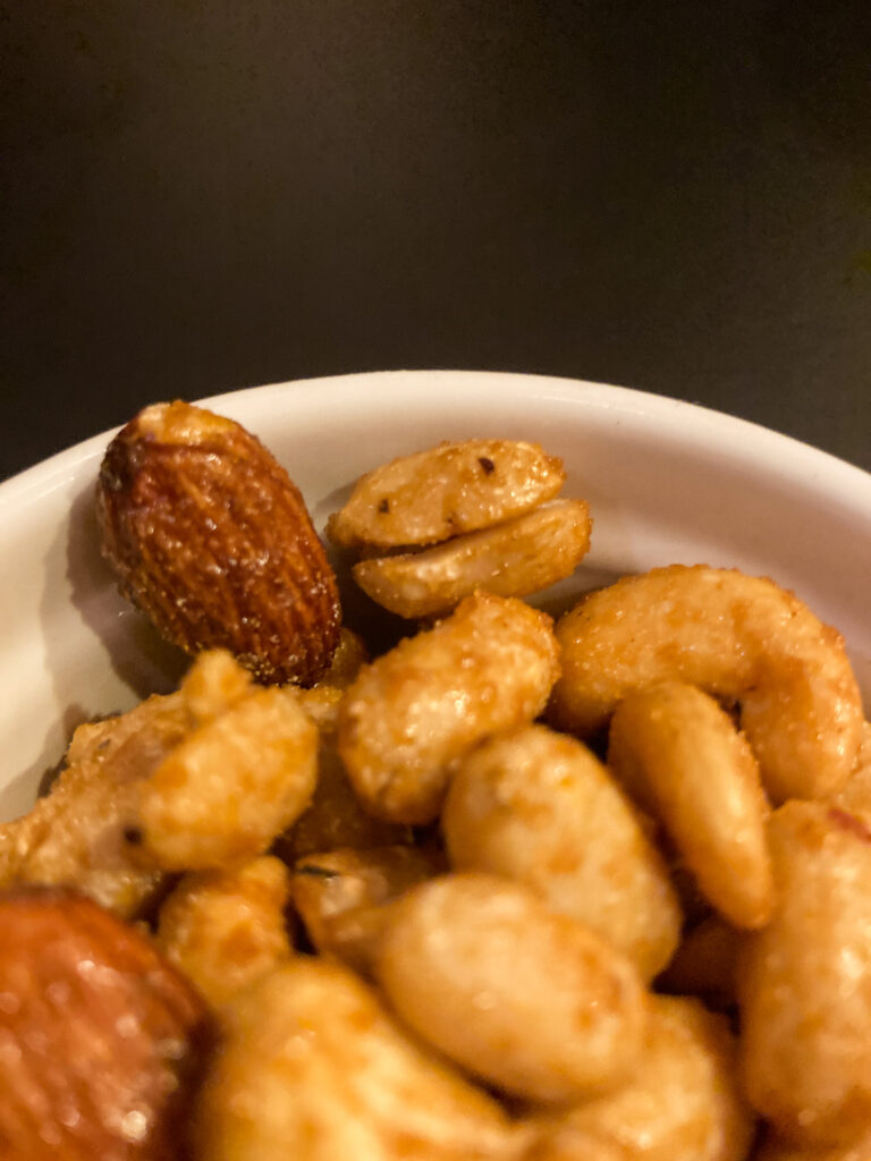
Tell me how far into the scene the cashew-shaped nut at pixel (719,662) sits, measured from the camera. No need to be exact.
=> 5 in
